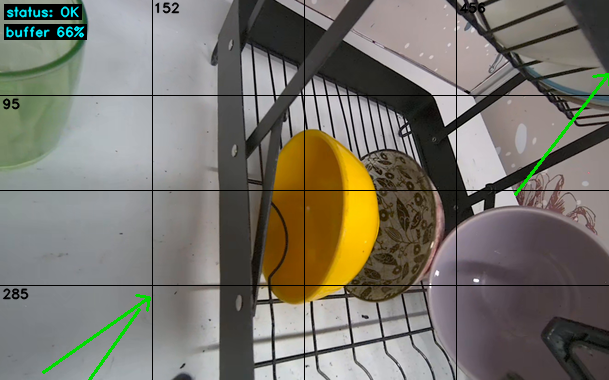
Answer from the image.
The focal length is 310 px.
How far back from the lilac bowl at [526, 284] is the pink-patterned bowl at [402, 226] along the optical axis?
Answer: 8.1cm.
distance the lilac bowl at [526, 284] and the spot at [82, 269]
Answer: 29.1cm.
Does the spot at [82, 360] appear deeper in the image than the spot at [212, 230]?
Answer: Nope.
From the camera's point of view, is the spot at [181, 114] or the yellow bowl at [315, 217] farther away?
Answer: The spot at [181, 114].
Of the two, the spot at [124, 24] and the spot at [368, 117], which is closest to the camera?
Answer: The spot at [124, 24].
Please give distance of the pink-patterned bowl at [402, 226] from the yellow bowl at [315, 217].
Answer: 9.7cm.
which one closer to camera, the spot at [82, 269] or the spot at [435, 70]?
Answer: The spot at [82, 269].
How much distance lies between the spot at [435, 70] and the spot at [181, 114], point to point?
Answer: 60.1cm.
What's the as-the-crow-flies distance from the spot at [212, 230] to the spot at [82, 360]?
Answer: 10.2cm.
